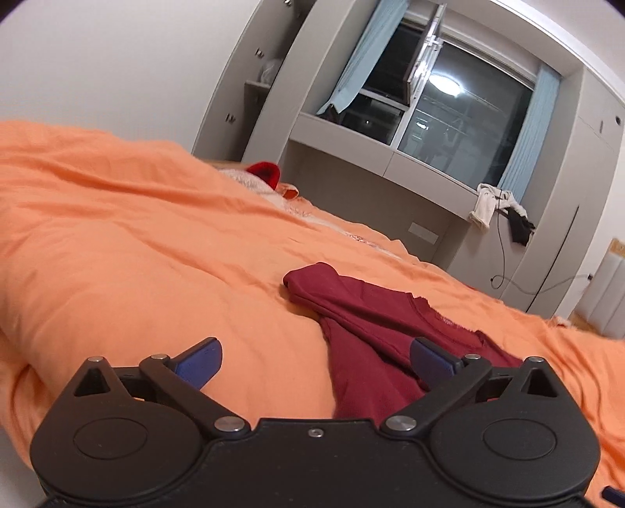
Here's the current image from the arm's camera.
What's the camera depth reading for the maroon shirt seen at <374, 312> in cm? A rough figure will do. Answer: 34
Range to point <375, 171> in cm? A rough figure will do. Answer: 178
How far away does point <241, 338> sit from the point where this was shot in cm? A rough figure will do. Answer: 21
